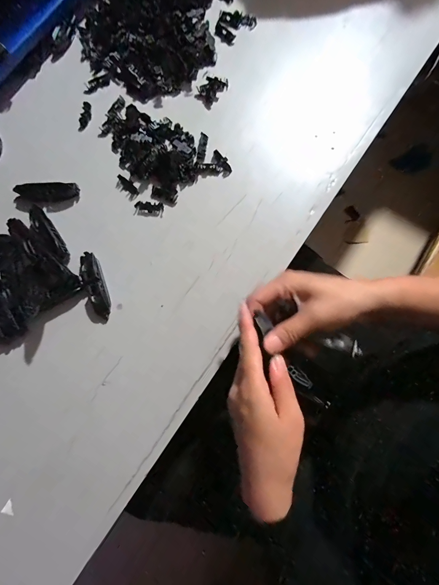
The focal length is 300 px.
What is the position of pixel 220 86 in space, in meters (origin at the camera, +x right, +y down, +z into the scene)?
(0.001, -0.278, 0.399)

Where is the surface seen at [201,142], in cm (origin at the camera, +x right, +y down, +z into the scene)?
(-2.3, -19.2, 38.1)

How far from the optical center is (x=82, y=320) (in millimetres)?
348

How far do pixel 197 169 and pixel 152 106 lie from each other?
4.57 inches

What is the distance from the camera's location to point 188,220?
0.37 m

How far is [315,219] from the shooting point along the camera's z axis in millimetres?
366

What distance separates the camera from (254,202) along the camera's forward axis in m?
0.37

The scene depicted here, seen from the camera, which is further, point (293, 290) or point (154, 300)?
point (154, 300)

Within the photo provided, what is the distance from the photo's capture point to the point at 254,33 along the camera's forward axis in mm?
418

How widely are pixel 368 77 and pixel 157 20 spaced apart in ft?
0.98

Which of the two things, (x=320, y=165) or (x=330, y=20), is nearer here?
(x=320, y=165)

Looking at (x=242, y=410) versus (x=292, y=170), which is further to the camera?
(x=292, y=170)

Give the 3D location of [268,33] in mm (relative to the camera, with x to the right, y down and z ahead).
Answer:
(70, -366, 418)

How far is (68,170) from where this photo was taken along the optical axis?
387mm

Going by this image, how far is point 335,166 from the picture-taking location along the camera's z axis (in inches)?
14.83

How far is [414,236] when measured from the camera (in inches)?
36.67

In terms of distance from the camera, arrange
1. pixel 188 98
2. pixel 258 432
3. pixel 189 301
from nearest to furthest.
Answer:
pixel 258 432
pixel 189 301
pixel 188 98

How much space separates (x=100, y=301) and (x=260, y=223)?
0.21 metres

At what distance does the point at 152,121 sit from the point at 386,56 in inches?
13.31

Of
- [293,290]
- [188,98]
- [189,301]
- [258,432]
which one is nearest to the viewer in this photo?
[258,432]

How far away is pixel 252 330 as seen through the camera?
0.899ft

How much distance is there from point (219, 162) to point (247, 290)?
0.17 meters

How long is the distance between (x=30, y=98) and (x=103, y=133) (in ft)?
0.42
